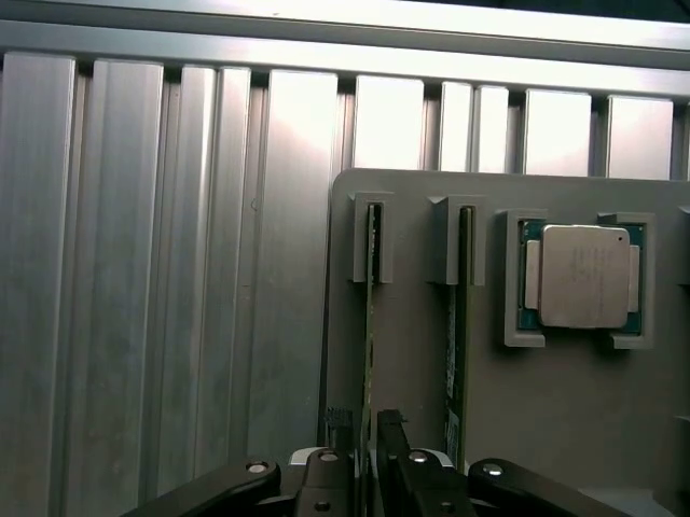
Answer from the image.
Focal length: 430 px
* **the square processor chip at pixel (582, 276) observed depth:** 0.175 metres
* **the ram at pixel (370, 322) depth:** 0.167 metres
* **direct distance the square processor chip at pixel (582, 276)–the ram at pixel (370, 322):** 0.091 metres
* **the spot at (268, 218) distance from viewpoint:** 0.191 metres
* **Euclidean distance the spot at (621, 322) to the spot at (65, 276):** 0.242 metres
